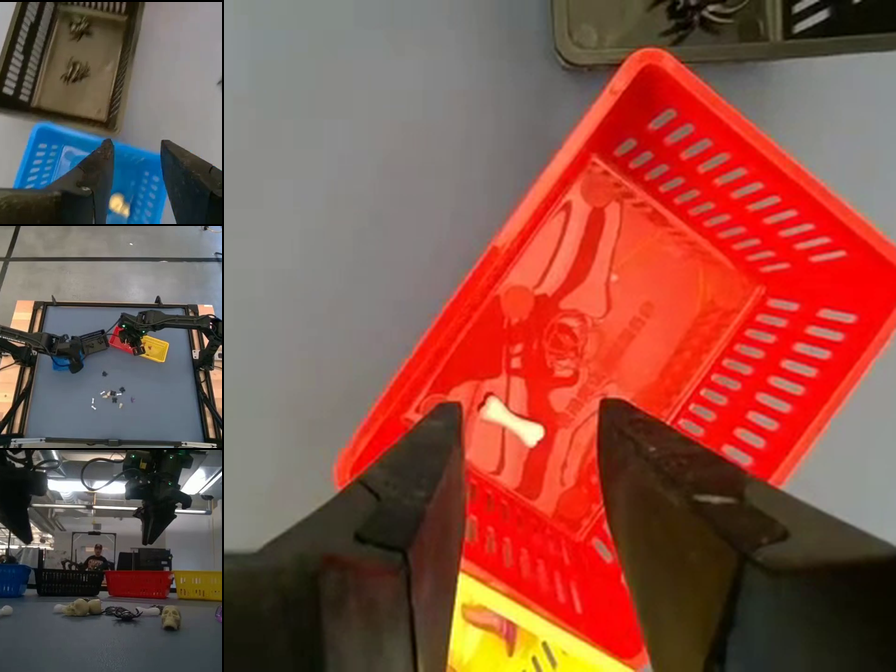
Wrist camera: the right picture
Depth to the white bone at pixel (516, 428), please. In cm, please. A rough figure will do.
22
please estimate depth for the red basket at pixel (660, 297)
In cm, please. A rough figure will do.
24
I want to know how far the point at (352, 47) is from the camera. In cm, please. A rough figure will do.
20
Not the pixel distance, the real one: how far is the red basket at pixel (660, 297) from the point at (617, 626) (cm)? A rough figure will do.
12
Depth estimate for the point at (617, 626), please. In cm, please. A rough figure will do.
20
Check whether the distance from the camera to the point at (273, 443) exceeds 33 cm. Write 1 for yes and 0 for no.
0
